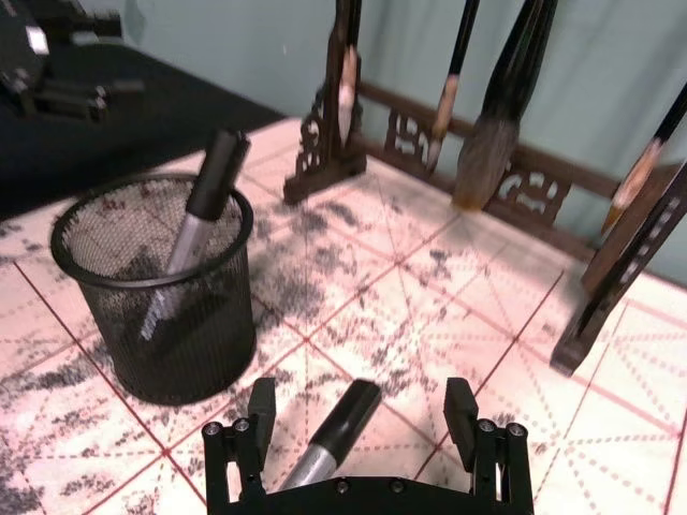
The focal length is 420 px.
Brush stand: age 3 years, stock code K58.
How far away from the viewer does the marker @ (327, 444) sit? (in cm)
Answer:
21
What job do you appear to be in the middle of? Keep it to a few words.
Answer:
Putting markers into a mesh cup
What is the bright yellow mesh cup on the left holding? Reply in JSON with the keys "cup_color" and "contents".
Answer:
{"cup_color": "black, not bright yellow", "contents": "a marker with a black cap"}
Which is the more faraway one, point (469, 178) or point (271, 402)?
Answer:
point (469, 178)
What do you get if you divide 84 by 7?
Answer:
Dividing 84 by 7 gives 12.
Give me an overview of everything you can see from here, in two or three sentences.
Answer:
A black mesh cup with a marker inside stands on a pale surface printed with red grid lines and dark ink-like patches, and another marker is near the gripper jaws at the bottom. Behind them, several brushes hang from a carved dark wooden stand in front of a plain pale wall. A dark surface and some black equipment are at the upper left.
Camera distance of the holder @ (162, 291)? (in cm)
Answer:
18
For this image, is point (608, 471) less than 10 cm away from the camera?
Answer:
No
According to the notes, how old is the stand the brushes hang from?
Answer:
3 years
